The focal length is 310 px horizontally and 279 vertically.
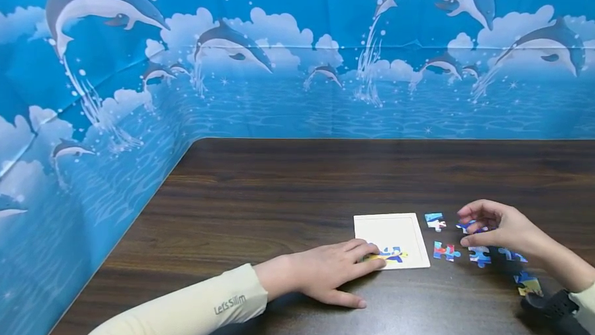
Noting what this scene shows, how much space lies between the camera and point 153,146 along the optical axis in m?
0.675

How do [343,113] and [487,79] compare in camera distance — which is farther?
[343,113]

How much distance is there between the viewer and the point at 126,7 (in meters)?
0.542

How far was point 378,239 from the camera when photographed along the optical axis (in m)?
0.508

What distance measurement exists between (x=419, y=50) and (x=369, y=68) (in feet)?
0.329

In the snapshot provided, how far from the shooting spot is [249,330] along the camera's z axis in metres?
0.446

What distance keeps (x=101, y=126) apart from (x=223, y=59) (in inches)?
9.94

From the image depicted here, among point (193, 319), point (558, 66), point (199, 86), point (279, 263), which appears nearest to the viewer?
point (193, 319)

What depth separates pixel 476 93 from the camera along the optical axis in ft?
1.871

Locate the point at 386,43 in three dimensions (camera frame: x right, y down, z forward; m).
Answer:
(0.163, -0.254, 0.539)

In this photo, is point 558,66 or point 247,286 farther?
point 558,66

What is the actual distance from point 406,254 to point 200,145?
58.6 cm

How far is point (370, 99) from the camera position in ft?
2.077

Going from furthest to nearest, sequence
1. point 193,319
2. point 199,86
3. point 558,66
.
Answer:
point 199,86 → point 558,66 → point 193,319

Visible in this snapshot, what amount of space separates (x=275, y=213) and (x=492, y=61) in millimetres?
507

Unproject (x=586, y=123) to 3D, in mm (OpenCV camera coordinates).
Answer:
(605, -101, 572)

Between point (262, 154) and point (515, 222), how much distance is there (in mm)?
532

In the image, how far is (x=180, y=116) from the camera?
73.9 centimetres

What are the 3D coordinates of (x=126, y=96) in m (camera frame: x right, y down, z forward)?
(-0.307, -0.147, 0.603)

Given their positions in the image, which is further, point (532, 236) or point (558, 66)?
point (558, 66)

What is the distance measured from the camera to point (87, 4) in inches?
19.81

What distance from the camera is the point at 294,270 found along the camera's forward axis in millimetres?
409

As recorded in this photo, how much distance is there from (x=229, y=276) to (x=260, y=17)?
47.4cm
